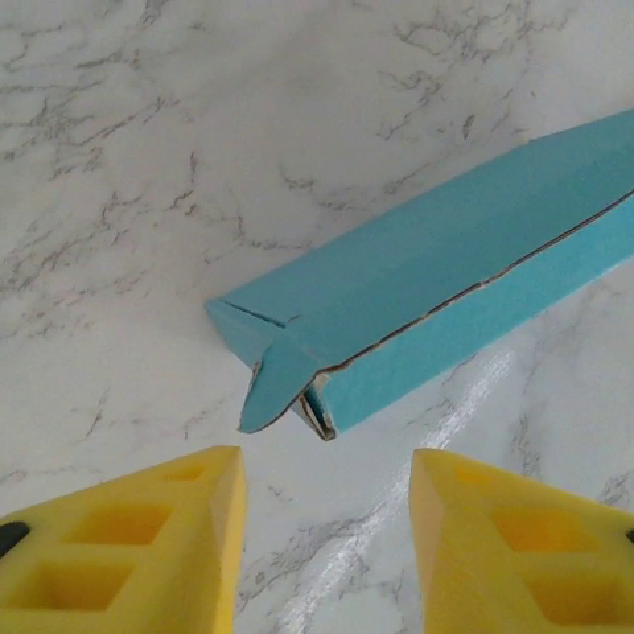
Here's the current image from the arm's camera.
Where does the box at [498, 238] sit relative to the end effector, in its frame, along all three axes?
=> 4.4 cm right, 2.3 cm up and 6.2 cm forward
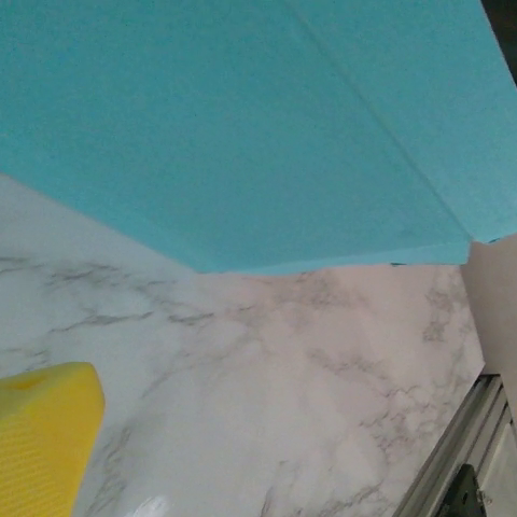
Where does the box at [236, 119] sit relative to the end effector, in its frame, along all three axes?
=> 2.1 cm left, 4.9 cm up and 4.9 cm forward
